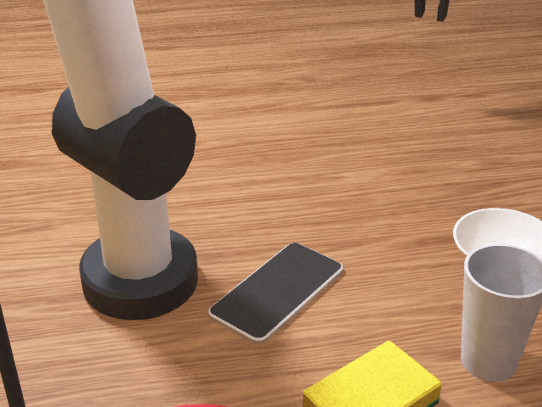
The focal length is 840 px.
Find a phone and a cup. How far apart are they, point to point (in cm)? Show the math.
Phone: at (275, 292), depth ≈ 85.9 cm
Cup: at (496, 314), depth ≈ 71.5 cm
Difference across the image ≈ 18.6 cm
Depth difference = 85.9 - 71.5 = 14.4 cm
Distance = sqrt(difference across the image^2 + depth difference^2) = sqrt(18.6^2 + 14.4^2) = 23.5 cm
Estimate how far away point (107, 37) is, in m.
0.68
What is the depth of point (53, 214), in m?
0.98
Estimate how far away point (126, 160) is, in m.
0.73
